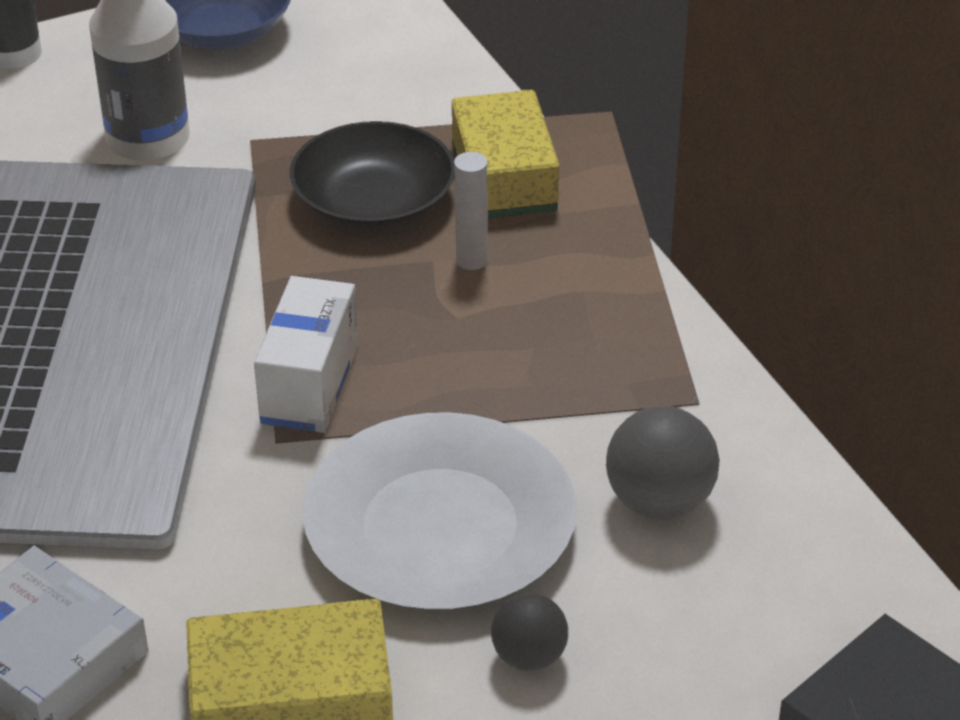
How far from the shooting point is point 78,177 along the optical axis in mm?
1512

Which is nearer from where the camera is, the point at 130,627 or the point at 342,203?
the point at 130,627

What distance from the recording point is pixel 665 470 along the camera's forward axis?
123.6cm

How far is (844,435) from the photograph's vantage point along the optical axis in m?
1.964

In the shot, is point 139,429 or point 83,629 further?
point 139,429

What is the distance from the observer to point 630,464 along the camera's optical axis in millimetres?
1243

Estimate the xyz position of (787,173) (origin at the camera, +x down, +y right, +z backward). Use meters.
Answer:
(-0.165, 0.273, -1.916)

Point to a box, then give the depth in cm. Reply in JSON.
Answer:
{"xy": [306, 354], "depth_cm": 131.2}

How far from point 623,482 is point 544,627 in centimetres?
12.0

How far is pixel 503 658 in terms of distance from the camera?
46.43 inches

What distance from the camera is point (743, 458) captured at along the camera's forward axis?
4.329 feet

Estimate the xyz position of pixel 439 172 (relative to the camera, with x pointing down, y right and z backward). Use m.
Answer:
(-0.131, -0.028, -1.512)

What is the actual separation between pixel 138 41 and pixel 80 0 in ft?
4.845

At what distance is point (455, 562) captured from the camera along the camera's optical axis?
49.22 inches

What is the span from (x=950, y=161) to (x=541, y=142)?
14.50 inches

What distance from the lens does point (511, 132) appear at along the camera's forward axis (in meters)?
1.501

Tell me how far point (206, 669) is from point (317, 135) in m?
0.497
